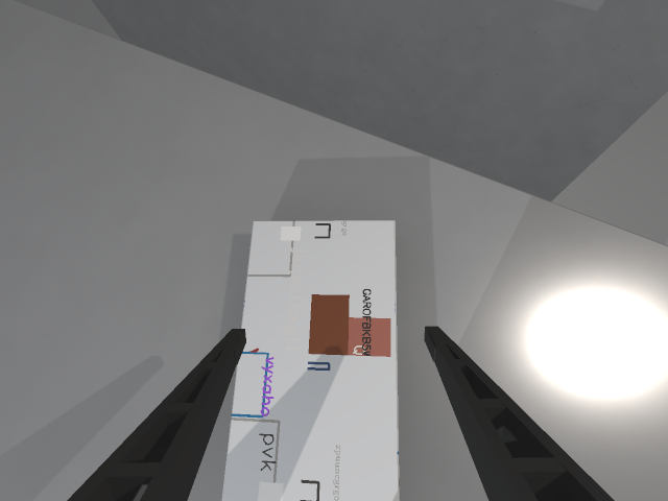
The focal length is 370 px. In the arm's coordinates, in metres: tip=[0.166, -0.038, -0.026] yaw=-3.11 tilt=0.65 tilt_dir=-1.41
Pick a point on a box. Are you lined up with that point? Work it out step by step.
Box: pixel (317, 365)
Where the gripper would land if lowered straight down: (345, 343)
Error right in the picture: about -0.015 m
Error up in the picture: about -0.012 m
Picture right, in the arm's axes = (cos(yaw), sin(yaw)) = (cos(-3.11), sin(-3.11)) = (-1.000, -0.032)
Picture up, in the arm's axes = (-sin(yaw), cos(yaw)) = (0.032, -1.000)
Move = error right * picture right + error up * picture up = -0.015 * (-1.000, -0.032) + (-0.012) * (0.032, -1.000) = (0.015, 0.012) m
New position = tip + move = (0.166, -0.038) + (0.015, 0.012) = (0.181, -0.026) m
Distance to move = sqrt(0.015^2 + 0.012^2) = 0.019 m
Lined up (within 0.02 m)? 0.019 < 0.02, so yes
